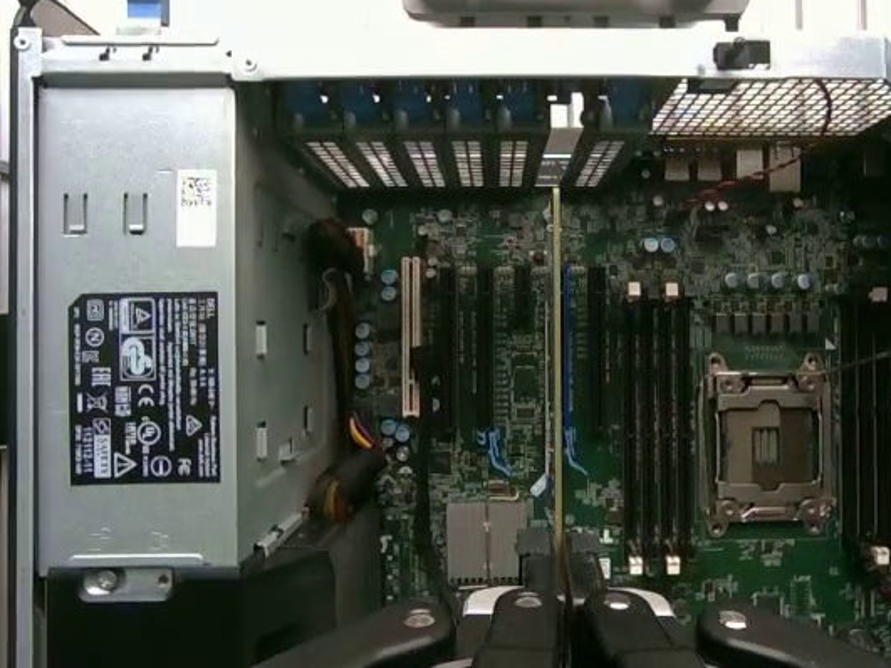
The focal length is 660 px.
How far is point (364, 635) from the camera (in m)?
0.09
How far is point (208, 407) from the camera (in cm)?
22.1
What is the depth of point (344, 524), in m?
0.29
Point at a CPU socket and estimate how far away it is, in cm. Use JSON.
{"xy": [769, 448], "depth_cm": 36.9}
